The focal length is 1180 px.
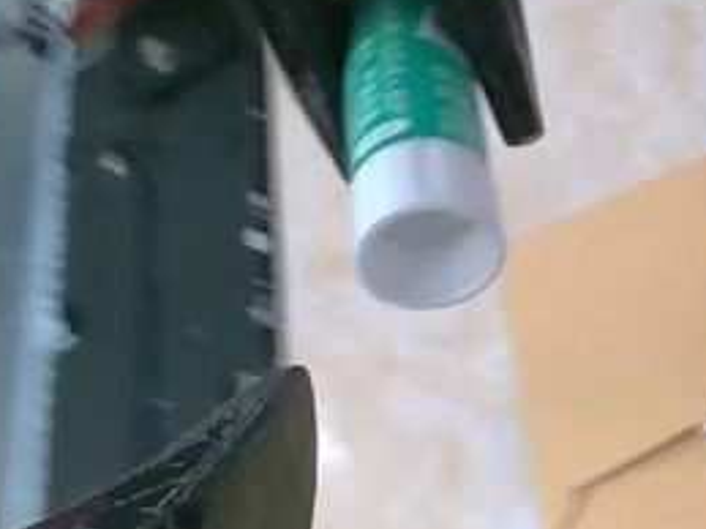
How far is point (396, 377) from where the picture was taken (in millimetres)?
416

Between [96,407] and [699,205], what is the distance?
260 millimetres

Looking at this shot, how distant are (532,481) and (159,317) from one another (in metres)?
0.192

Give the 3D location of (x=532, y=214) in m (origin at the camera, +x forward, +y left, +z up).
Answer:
(0.405, -0.063, 0.017)

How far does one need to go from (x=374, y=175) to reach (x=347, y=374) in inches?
11.17

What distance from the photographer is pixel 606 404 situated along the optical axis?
0.358 m

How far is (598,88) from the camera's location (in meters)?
0.407

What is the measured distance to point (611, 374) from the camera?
361 millimetres

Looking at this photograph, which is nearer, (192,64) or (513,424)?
(513,424)

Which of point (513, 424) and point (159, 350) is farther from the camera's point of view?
point (159, 350)

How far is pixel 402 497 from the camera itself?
39.5cm

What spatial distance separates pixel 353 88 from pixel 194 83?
38.7cm

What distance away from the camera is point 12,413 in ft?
1.733

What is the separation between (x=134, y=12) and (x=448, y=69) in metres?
0.438

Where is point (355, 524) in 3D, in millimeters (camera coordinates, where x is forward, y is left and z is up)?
(402, -2, -87)

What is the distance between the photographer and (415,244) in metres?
0.147

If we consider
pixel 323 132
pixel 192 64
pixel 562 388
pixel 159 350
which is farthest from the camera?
pixel 192 64

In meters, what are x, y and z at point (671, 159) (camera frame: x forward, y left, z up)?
(0.378, -0.105, 0.035)

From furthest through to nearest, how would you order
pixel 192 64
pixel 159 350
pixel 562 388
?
1. pixel 192 64
2. pixel 159 350
3. pixel 562 388

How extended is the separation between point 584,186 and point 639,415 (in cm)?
8.6

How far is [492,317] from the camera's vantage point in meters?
0.400

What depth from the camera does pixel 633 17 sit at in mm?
410
